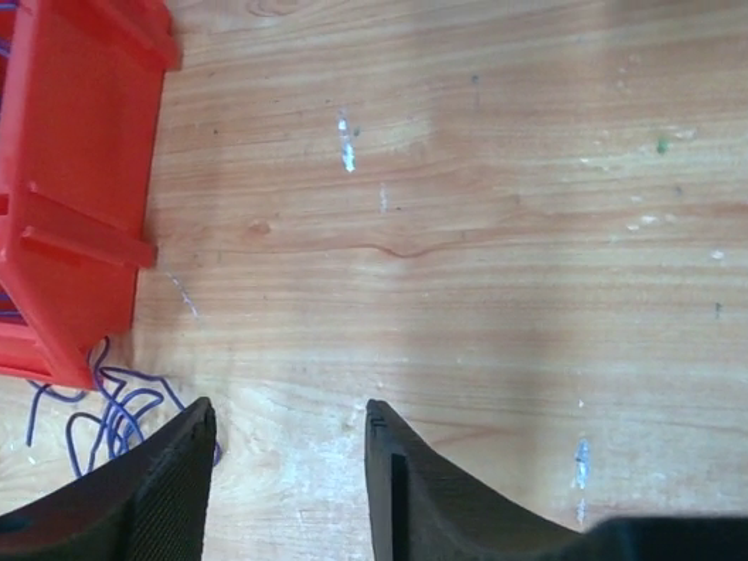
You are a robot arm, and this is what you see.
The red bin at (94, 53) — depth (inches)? 8.8
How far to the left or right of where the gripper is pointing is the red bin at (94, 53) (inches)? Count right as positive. -3.0
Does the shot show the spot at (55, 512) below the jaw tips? yes
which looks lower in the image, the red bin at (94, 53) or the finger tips the finger tips
